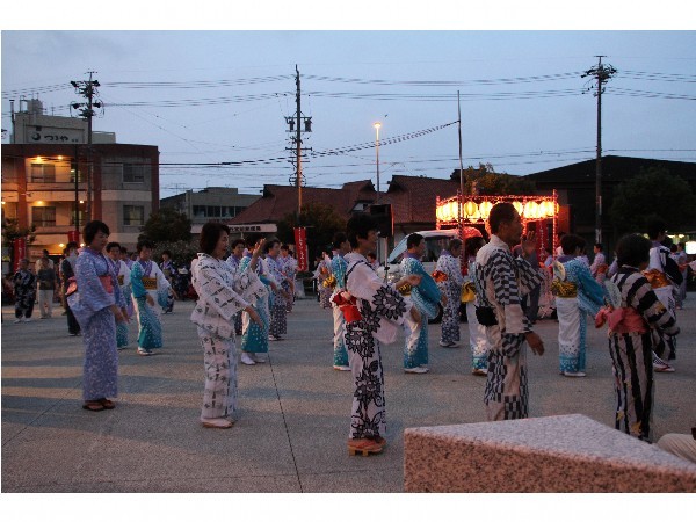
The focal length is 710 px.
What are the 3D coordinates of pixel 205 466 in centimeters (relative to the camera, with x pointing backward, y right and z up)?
(-483, -97, -140)

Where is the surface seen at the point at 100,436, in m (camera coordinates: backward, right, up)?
(-5.70, -1.99, -1.41)

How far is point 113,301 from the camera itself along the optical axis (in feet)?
22.3

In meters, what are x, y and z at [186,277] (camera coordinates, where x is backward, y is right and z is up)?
(-26.77, -6.11, -0.64)

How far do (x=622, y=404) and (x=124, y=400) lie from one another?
15.4 ft

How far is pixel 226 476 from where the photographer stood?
4605mm

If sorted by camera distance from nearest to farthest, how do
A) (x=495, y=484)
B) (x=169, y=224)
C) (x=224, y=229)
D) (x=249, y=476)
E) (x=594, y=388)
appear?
1. (x=495, y=484)
2. (x=249, y=476)
3. (x=224, y=229)
4. (x=594, y=388)
5. (x=169, y=224)

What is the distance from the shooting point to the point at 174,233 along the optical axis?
124ft

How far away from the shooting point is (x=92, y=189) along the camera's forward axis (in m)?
40.9

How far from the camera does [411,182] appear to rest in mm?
39375

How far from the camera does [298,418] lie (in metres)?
6.25

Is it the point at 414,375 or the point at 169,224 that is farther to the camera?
the point at 169,224

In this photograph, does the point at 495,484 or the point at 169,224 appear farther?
the point at 169,224

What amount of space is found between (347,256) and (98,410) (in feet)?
10.0

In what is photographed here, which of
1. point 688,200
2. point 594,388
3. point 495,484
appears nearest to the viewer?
point 495,484

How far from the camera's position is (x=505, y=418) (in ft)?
15.3

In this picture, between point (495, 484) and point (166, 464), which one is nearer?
point (495, 484)

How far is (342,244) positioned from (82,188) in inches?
1434

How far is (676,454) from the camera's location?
135 inches

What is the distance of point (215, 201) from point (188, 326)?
1614 inches

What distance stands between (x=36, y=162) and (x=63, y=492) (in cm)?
4095

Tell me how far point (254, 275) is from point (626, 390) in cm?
333

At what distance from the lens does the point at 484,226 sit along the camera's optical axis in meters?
18.8
